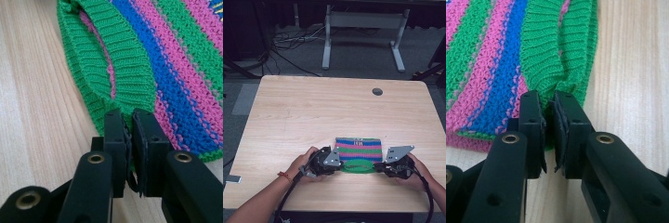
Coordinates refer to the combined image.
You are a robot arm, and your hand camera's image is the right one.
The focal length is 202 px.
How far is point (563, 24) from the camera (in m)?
0.130
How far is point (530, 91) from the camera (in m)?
0.099
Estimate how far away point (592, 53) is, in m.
0.125
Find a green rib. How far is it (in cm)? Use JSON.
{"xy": [552, 70], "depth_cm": 10.2}
